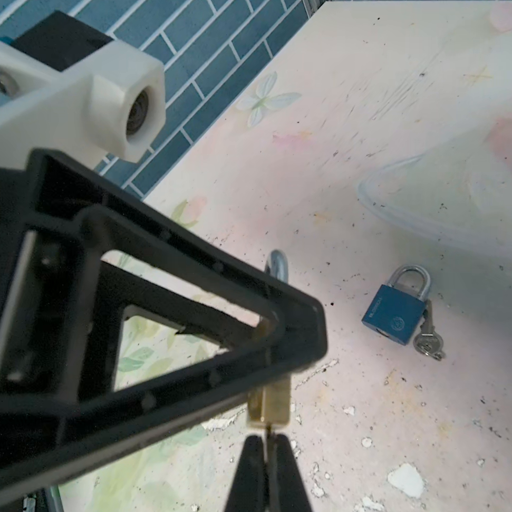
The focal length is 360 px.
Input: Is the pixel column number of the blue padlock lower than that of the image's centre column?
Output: no
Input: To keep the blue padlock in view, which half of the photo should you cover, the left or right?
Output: left
